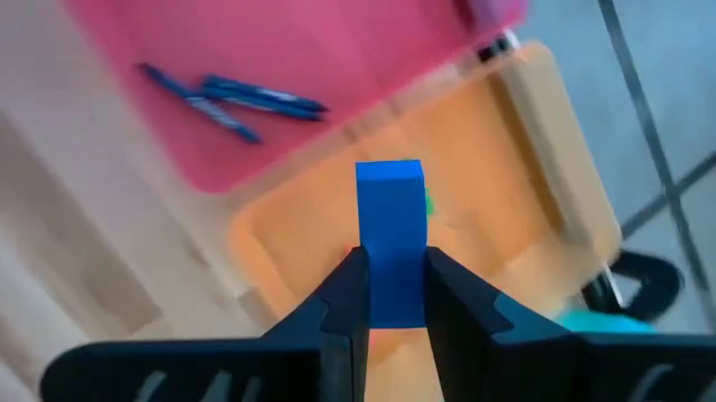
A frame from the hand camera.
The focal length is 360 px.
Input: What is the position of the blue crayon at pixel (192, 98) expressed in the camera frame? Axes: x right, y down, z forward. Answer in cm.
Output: (-11.7, -7.0, 24.5)
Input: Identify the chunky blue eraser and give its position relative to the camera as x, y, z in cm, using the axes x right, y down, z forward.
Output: (0.6, -0.6, 9.9)
